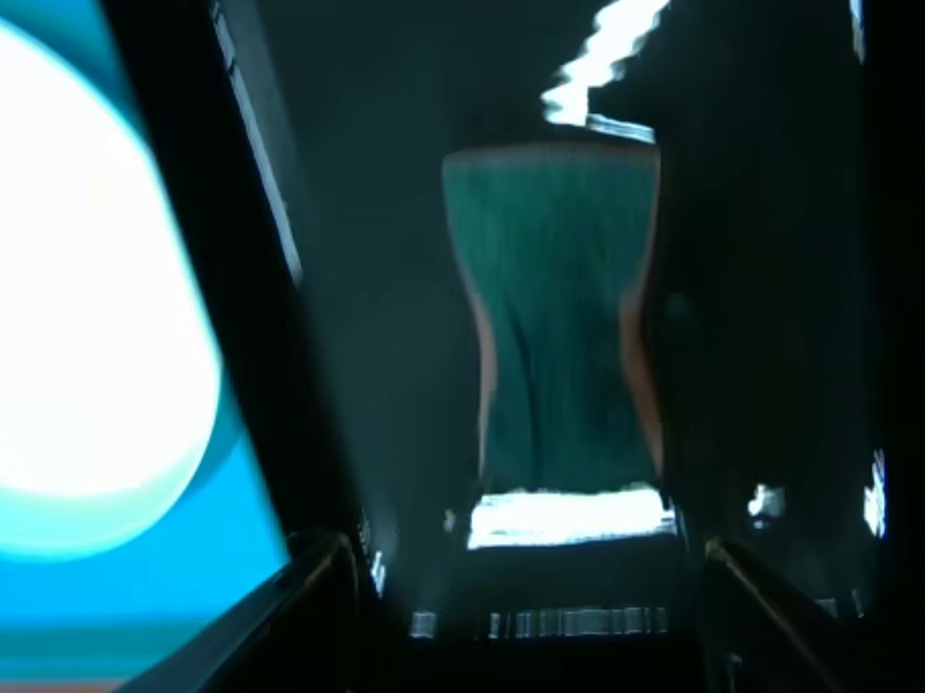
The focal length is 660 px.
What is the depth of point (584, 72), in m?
0.180
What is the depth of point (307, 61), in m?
0.189
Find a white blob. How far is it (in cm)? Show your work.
Pixel: (49, 354)
Edge pixels: (49, 51), (49, 553)
Apparent span = 553 - 51 = 502 px
True span ≈ 17.3 cm
Distance from the camera = focal length × true span / apparent span = 660 × 17.3 / 502 = 22.7 cm
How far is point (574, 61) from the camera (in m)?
0.179
